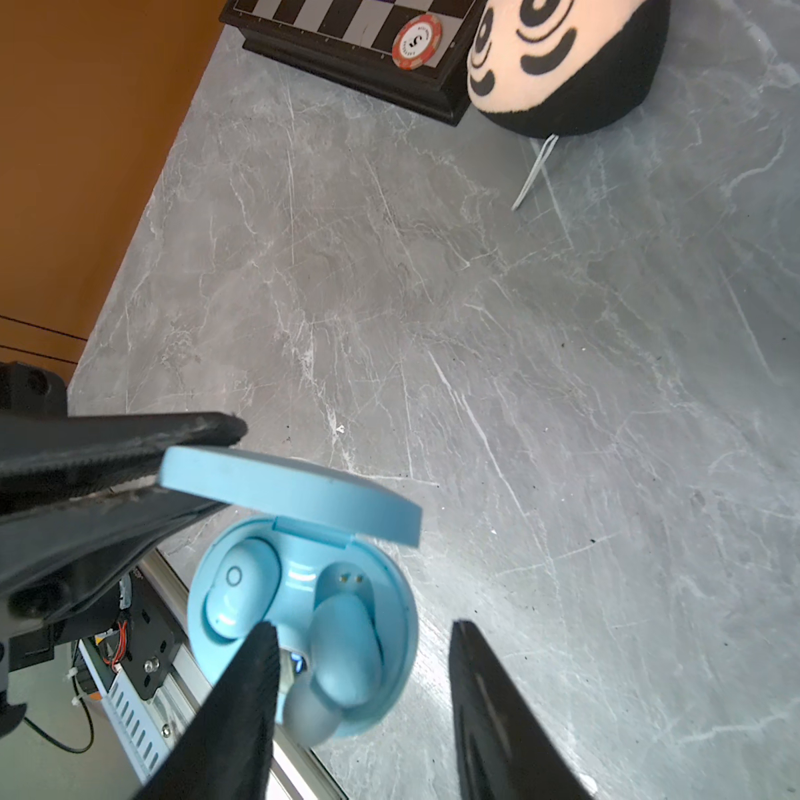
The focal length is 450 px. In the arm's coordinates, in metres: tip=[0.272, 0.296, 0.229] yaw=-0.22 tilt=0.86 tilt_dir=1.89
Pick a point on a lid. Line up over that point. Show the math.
Lid: pixel (281, 487)
Where the gripper would land: (360, 641)
Gap right in the image ≈ -0.001 m
Gap up in the image ≈ 0.029 m
Image right, in the arm's axes = (cos(yaw), sin(yaw)) = (cos(-0.22), sin(-0.22)) = (0.976, -0.218)
Image up, in the arm's axes = (-sin(yaw), cos(yaw)) = (0.218, 0.976)
Move = gap right × image right + gap up × image up = -0.001 × (0.976, -0.218) + 0.029 × (0.218, 0.976) = (0.005, 0.029) m
Target = tip + move = (0.272, 0.296) + (0.005, 0.029) = (0.277, 0.325) m
Length of the move = √(0.005² + 0.029²) = 0.029 m
Lined up before the move (within 0.02 m)? 0.029 ≥ 0.02, so no
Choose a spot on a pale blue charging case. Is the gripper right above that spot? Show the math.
Pale blue charging case: pixel (326, 507)
Where the gripper would land: (360, 641)
Gap right in the image ≈ 0.006 m, after correcting for the viewing angle (in raw pixels, the point is left of the landing spot)
Gap up in the image ≈ 0.026 m
Image right, in the arm's axes = (cos(yaw), sin(yaw)) = (cos(-0.22), sin(-0.22)) = (0.976, -0.218)
Image up, in the arm's axes = (-sin(yaw), cos(yaw)) = (0.218, 0.976)
Move = gap right × image right + gap up × image up = 0.006 × (0.976, -0.218) + 0.026 × (0.218, 0.976) = (0.012, 0.024) m
Target = tip + move = (0.272, 0.296) + (0.012, 0.024) = (0.284, 0.320) m
Length of the move = √(0.012² + 0.024²) = 0.027 m
Lined up (within 0.02 m)? 0.027 ≥ 0.02, so no
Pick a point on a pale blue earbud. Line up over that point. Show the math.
Pale blue earbud: pixel (246, 581)
Where the gripper would land: (360, 641)
Gap right in the image ≈ -0.026 m
Gap up in the image ≈ 0.010 m
Image right, in the arm's axes = (cos(yaw), sin(yaw)) = (cos(-0.22), sin(-0.22)) = (0.976, -0.218)
Image up, in the arm's axes = (-sin(yaw), cos(yaw)) = (0.218, 0.976)
Move = gap right × image right + gap up × image up = -0.026 × (0.976, -0.218) + 0.010 × (0.218, 0.976) = (-0.023, 0.015) m
Target = tip + move = (0.272, 0.296) + (-0.023, 0.015) = (0.249, 0.311) m
Length of the move = √((-0.023)² + 0.015²) = 0.027 m
Lined up before the move (within 0.02 m)? 0.027 ≥ 0.02, so no
